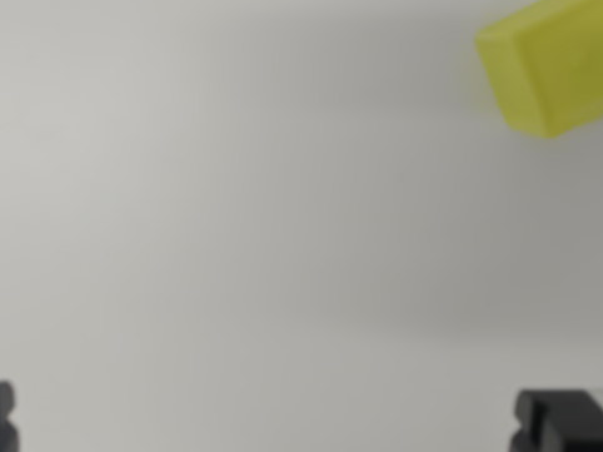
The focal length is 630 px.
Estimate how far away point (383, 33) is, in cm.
34.0
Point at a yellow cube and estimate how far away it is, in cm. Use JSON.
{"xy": [564, 60], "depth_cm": 29.5}
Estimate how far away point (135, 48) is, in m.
0.346
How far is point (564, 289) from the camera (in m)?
0.377
